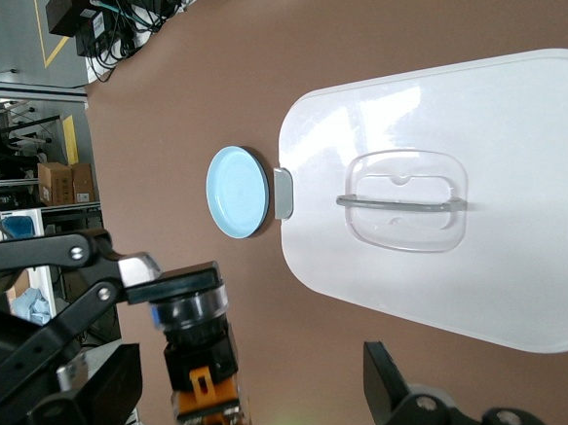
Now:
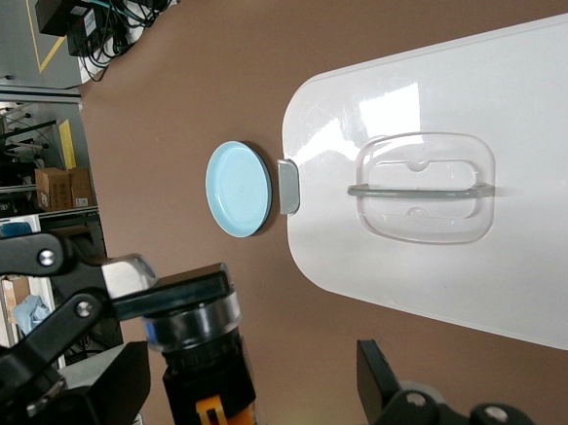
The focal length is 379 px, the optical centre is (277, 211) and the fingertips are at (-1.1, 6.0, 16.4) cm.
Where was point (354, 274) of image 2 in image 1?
[340, 277]
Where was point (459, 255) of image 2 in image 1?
[435, 262]
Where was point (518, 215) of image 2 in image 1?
[487, 228]
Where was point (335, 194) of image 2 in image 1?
[326, 203]
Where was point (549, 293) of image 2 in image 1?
[513, 299]
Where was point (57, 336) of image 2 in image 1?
[82, 315]
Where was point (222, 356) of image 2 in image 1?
[211, 336]
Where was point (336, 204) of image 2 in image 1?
[326, 212]
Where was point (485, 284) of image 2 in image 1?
[458, 290]
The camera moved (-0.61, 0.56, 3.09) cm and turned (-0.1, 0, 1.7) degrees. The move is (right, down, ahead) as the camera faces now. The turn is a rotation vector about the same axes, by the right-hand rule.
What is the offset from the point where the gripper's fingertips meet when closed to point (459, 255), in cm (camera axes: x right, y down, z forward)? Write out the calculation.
Match in image 1: (435, 262)
Lens distortion: small
With the camera's turn undone = (435, 262) rotated by (0.1, 0, -1.7) degrees = (436, 257)
Shift in x = 436 - 459 = -23 px
Pixels from centre = 436 - 277 = 159 px
Depth = (focal length * move right - pixels from centre * move ahead) / shift = (379 * (-0.61) - 159 * 3.09) / (-23) = (-231.19 - 491.31) / (-23) = -722.5 / (-23) = 31.4 cm
Right of the camera = (x - centre x) * depth / focal length = (459 - 277) * 31.4 / 379 = 15.1 cm
Down from the camera = (y - centre y) * depth / focal length = (255 - 211) * 31.4 / 379 = 3.6 cm
Offset = (right, down, depth) - fingertips = (15.1, 3.6, 31.4) - (-1.1, 6.0, 16.4) = (16.2, -2.4, 15.0) cm
Would the fingertips close on that exact spot? no
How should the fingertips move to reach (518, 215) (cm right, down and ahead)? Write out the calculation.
Match in image 1: (487, 228)
Lens distortion: small
With the camera's turn undone = (487, 228) rotated by (0.1, 0, -1.7) degrees = (487, 221)
Shift in x = 487 - 518 = -31 px
Pixels from centre = 487 - 277 = 210 px
Depth = (focal length * move right - pixels from centre * move ahead) / shift = (379 * (-0.61) - 210 * 3.09) / (-31) = (-231.19 - 648.9) / (-31) = -880.09 / (-31) = 28.4 cm
Right of the camera ~ 18.4 cm
Down from the camera ~ 0.3 cm
Offset = (right, down, depth) - fingertips = (18.4, 0.3, 28.4) - (-1.1, 6.0, 16.4) = (19.5, -5.7, 12.0) cm
Would the fingertips close on that exact spot? no
